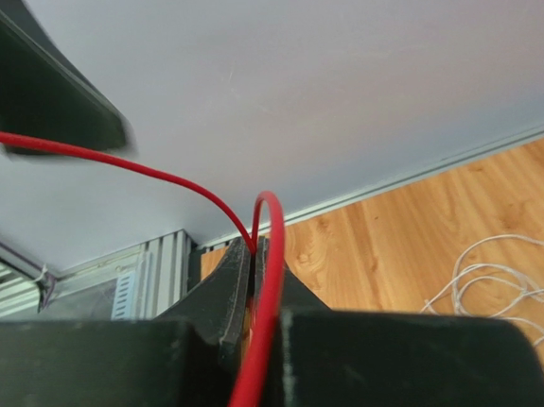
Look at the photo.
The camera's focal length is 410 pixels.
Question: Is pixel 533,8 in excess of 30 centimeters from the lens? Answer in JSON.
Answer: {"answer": true}

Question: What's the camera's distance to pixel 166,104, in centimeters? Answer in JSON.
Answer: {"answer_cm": 52.7}

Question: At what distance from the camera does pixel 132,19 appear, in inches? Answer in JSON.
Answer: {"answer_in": 17.4}

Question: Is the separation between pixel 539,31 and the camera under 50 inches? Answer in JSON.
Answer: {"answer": true}

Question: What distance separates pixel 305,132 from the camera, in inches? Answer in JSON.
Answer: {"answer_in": 23.0}

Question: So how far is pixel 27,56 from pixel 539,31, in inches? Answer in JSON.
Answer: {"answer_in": 22.8}

